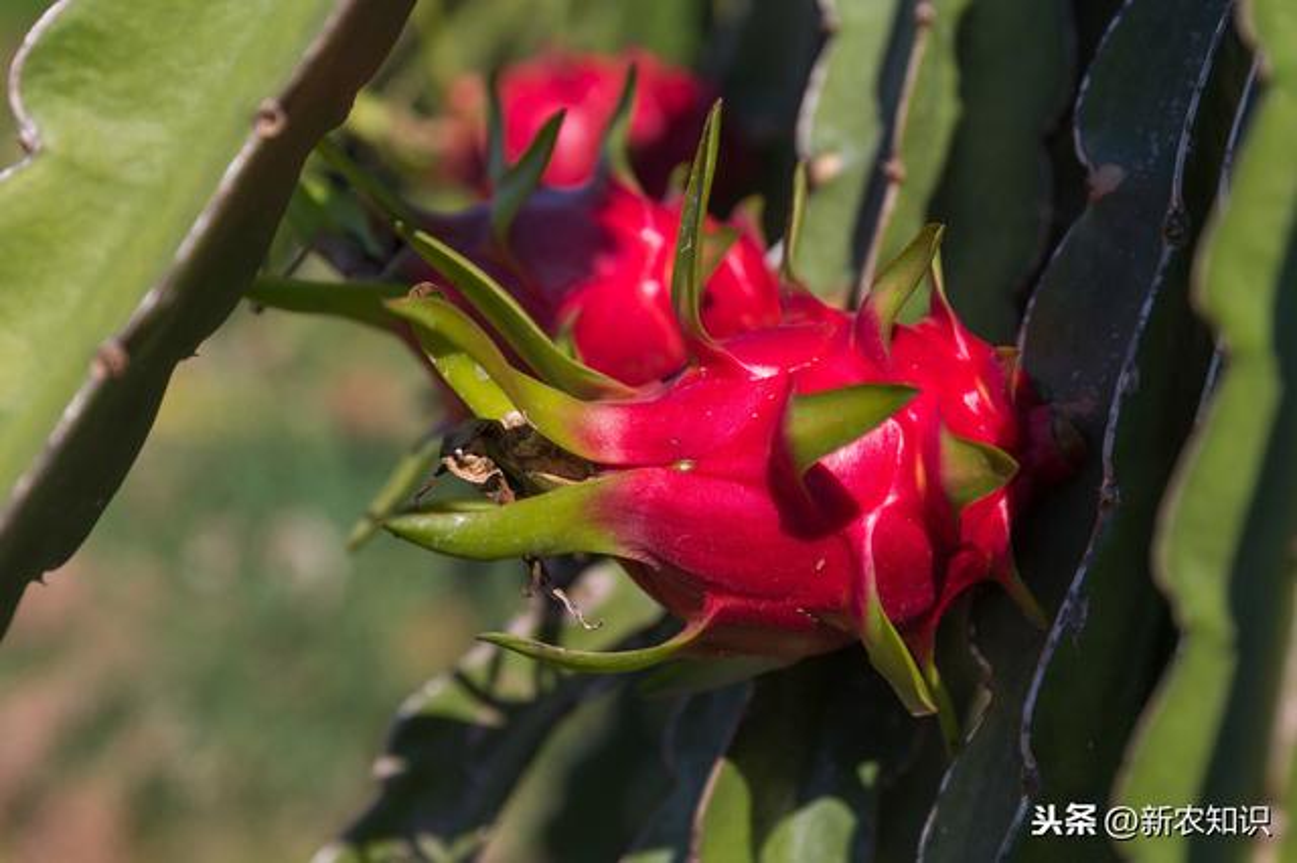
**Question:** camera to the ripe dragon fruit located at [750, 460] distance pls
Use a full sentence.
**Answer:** The camera's distance to the ripe dragon fruit located at [750, 460] comes out to 55.6 centimetres.

